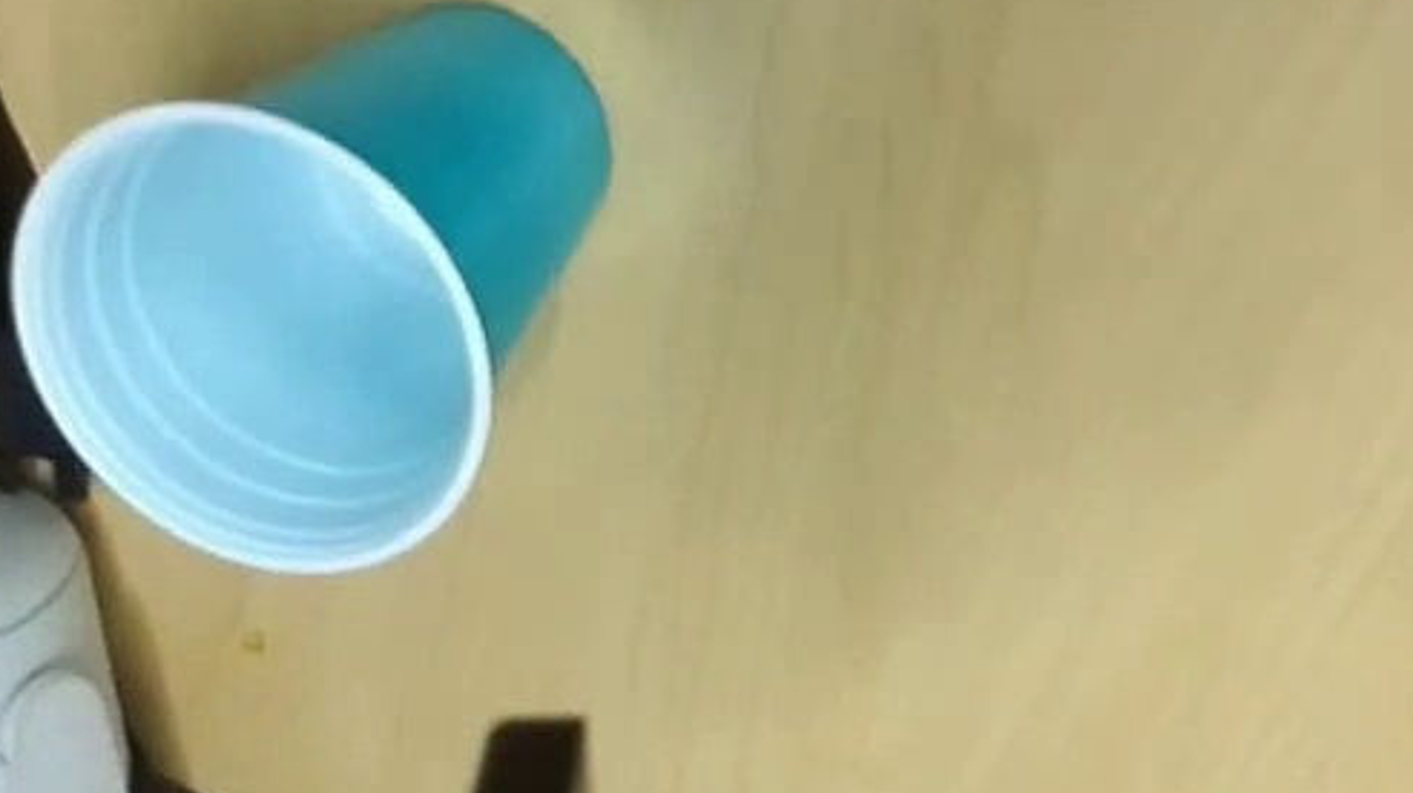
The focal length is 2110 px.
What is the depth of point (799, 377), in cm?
49.6
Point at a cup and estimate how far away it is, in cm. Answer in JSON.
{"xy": [297, 242], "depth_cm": 46.9}
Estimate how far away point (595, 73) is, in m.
0.470
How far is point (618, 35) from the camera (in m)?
0.464
